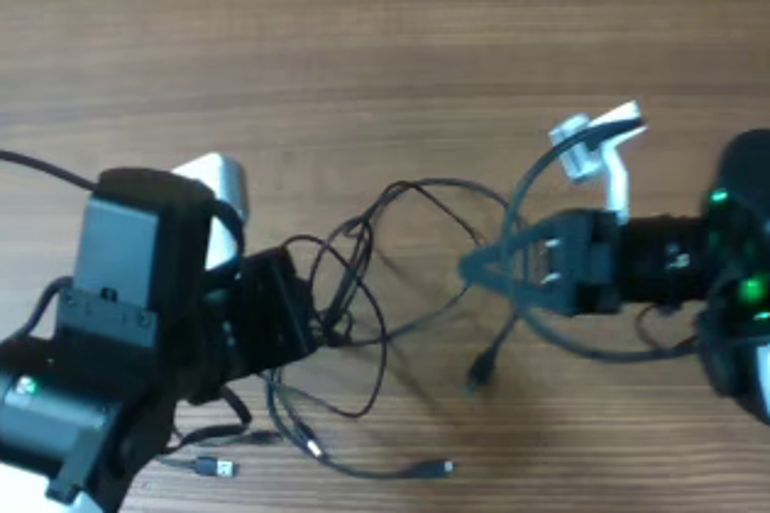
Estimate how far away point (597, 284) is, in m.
0.725
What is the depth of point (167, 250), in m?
0.539
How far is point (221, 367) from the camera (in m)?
0.613
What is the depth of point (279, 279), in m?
0.633
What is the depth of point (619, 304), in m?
0.688
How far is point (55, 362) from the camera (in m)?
0.499
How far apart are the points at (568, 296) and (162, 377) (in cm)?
26.4
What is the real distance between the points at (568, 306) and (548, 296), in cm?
1.4
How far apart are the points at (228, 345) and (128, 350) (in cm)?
8.6
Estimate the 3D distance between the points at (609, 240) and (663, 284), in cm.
5.4
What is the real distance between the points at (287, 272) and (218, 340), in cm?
6.1
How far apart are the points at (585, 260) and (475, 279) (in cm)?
7.1
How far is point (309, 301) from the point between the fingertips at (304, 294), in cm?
1.1
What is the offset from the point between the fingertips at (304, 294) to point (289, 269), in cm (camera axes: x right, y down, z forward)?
0.4, -1.2, -10.2
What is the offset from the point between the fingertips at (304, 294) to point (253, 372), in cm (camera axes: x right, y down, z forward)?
-2.0, 4.8, -9.0
